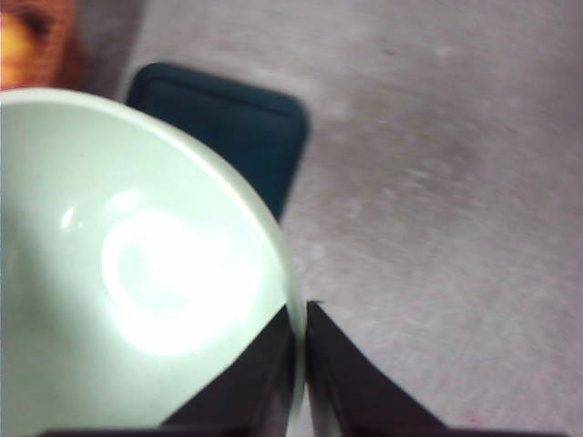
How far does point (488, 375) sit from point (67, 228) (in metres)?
0.276

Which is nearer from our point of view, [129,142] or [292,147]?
[129,142]

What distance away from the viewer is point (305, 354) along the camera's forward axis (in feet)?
0.356

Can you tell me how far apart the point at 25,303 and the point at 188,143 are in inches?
3.95

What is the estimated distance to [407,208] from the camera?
0.308m

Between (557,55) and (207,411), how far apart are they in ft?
1.116

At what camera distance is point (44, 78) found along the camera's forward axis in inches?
12.16

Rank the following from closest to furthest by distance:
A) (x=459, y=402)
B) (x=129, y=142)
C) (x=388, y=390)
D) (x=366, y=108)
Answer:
(x=388, y=390)
(x=129, y=142)
(x=459, y=402)
(x=366, y=108)

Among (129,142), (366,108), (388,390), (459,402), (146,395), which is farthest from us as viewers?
(366,108)

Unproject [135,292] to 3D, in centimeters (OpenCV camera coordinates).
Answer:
(-6.2, 2.9, 15.6)

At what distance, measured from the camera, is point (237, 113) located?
33.8 cm

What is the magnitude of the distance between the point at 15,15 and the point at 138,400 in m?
0.337

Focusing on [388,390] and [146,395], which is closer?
[388,390]

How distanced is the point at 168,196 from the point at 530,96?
0.277 metres

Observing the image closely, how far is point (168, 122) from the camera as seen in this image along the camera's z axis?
350 millimetres

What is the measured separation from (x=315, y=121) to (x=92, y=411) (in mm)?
248

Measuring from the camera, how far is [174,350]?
15.5cm

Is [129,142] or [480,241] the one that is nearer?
[129,142]

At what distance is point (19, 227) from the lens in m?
0.145

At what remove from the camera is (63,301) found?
156mm

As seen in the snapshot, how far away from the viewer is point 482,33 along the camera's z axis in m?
0.311

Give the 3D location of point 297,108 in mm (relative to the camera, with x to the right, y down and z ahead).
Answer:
(-2, -85, 323)

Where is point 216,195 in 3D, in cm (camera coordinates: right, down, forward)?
(-2.7, -0.7, 13.3)
